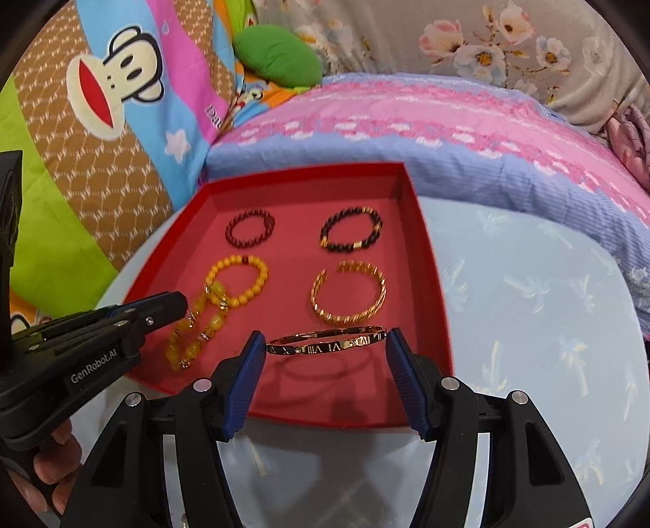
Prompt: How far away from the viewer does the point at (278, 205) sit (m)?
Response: 0.291 metres

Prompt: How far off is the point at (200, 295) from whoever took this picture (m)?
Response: 0.215 metres

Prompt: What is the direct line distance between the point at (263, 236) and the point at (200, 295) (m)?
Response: 0.088 metres

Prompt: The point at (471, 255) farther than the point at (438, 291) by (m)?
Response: 0.073 metres

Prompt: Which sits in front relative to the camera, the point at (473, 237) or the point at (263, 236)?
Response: The point at (473, 237)

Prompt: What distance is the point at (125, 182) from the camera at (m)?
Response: 0.255 metres

